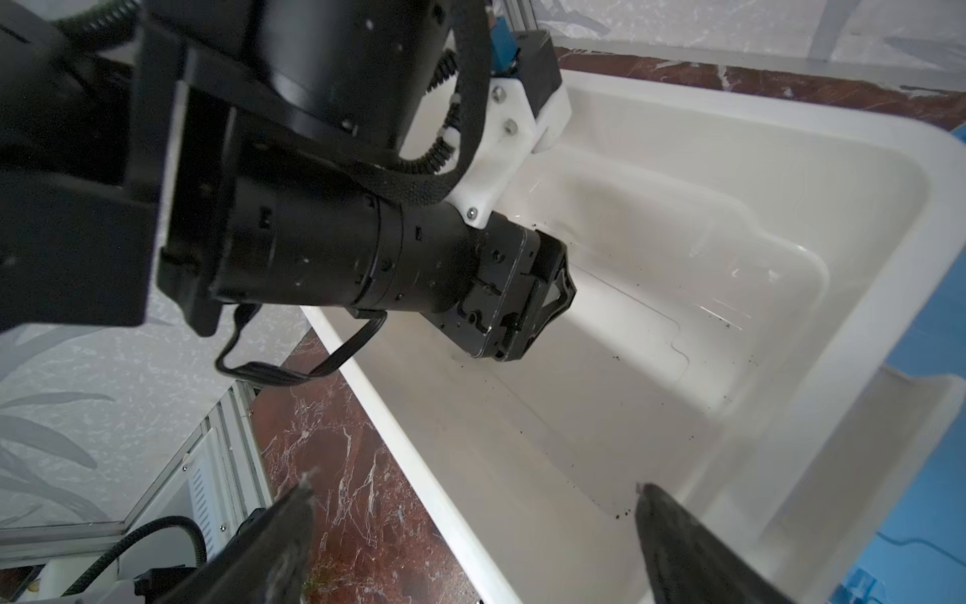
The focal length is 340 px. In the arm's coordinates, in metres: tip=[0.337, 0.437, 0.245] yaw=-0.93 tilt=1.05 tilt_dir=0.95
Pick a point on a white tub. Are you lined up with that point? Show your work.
White tub: at (783, 119)
Spot straight below the gripper: (600, 501)
Gap right in the picture ≈ 0.130 m
Gap up in the picture ≈ 0.135 m
Picture right, in the arm's axes = (cos(yaw), sin(yaw)) = (cos(-0.93), sin(-0.93)) = (0.598, -0.802)
Picture up, in the arm's axes = (-sin(yaw), cos(yaw)) = (0.802, 0.598)
Move = gap right × picture right + gap up × picture up = 0.130 × (0.598, -0.802) + 0.135 × (0.802, 0.598) = (0.186, -0.024) m
Target = tip + move = (0.337, 0.437) + (0.186, -0.024) = (0.523, 0.413) m
Length of the move = √(0.186² + (-0.024)²) = 0.188 m
Lined up (within 0.02 m)? 0.188 ≥ 0.02, so no
